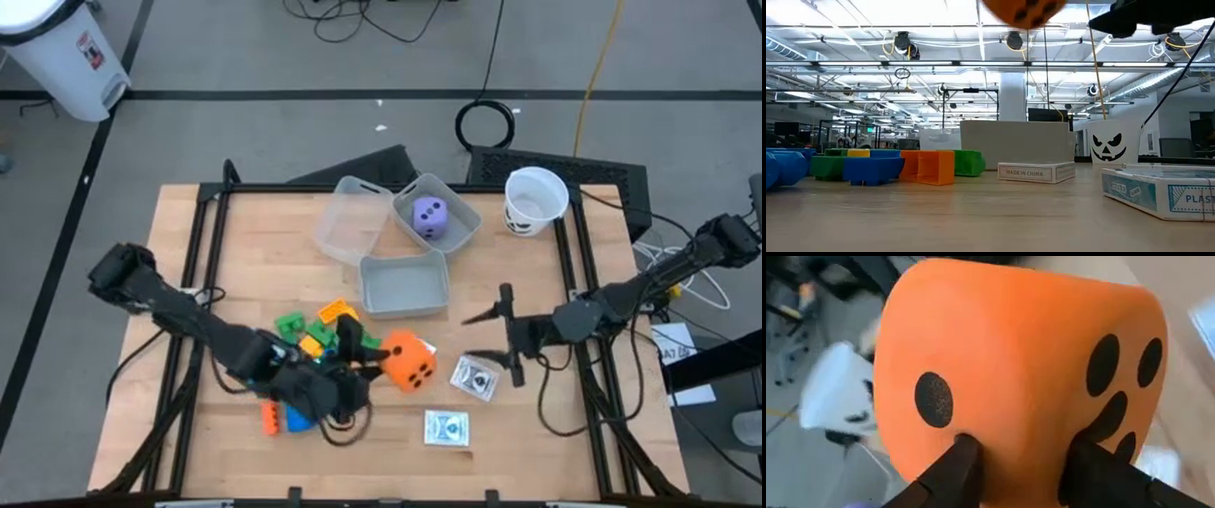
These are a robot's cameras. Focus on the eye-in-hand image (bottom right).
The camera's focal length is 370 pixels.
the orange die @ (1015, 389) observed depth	0.089 metres
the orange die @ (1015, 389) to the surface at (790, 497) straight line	3.234 metres
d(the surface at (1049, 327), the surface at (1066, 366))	0.010 metres
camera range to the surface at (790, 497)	2.787 metres
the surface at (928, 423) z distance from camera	0.111 metres
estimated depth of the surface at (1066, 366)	0.089 metres
